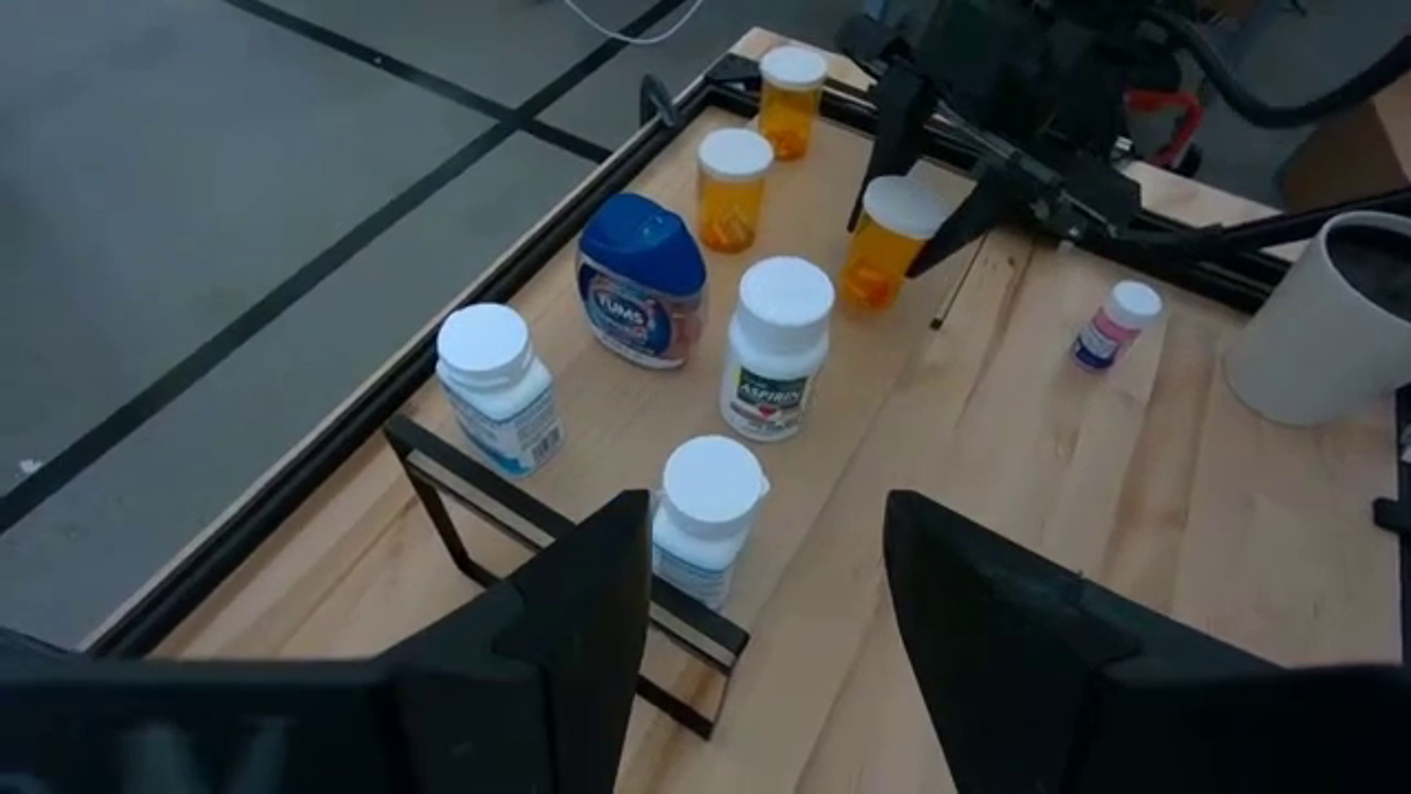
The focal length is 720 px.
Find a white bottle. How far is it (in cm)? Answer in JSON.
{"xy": [497, 382], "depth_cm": 30.9}
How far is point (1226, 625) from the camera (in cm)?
50.0
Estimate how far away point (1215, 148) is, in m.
2.29
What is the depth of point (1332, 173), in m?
1.96
